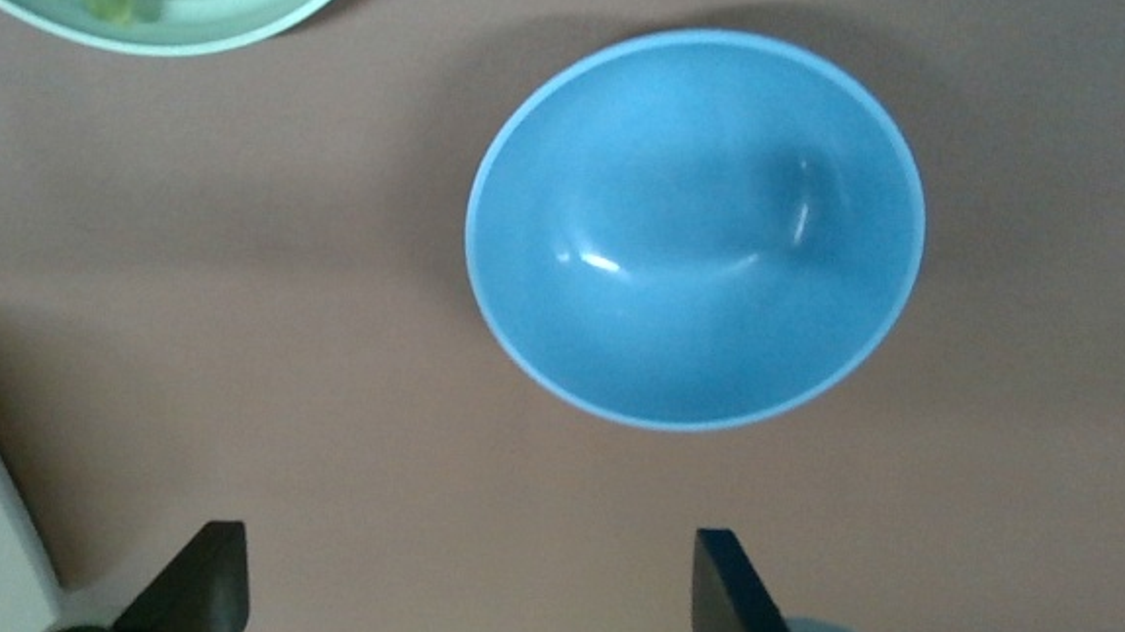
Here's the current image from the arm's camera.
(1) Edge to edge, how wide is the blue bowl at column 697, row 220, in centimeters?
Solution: 13 cm
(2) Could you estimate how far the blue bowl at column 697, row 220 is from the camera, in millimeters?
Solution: 273 mm
